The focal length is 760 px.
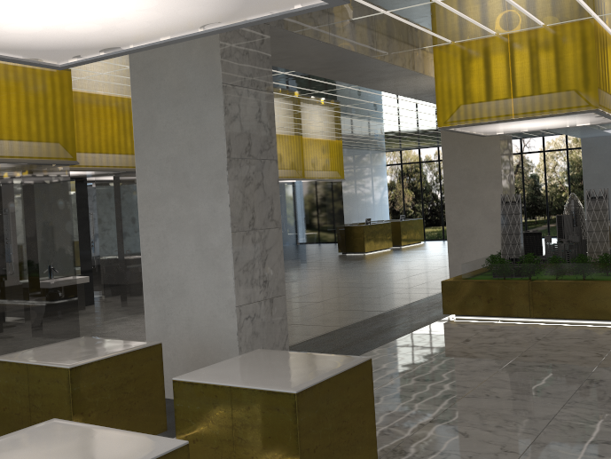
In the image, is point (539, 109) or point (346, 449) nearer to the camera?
point (346, 449)

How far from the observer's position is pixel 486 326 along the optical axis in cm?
1629

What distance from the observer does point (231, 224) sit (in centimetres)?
1014

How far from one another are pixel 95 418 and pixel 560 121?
12.9m

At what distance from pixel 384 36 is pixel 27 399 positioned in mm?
10276

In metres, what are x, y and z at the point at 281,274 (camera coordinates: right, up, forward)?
(-0.38, -0.67, 11.28)

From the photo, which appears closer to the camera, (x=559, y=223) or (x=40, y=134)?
(x=40, y=134)

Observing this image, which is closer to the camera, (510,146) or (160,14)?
(160,14)

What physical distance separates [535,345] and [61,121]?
10.2m

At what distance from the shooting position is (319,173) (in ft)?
123

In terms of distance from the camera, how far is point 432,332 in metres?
15.7

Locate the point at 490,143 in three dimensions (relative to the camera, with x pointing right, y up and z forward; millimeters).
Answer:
(5085, 2422, 22380)

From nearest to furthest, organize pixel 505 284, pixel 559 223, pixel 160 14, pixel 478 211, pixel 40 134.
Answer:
pixel 160 14 → pixel 40 134 → pixel 505 284 → pixel 559 223 → pixel 478 211

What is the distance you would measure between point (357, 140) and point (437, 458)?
33.0 metres

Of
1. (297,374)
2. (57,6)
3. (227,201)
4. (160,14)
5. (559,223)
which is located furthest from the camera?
(559,223)

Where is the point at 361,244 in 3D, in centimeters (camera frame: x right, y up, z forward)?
(276, -77, 4027)

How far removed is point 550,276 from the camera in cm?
1676

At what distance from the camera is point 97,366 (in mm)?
7853

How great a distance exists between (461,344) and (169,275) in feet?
20.0

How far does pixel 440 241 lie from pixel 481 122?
106 ft

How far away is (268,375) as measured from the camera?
6.85 metres

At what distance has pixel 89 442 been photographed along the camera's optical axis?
494 centimetres

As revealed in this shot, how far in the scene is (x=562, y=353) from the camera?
43.7 ft
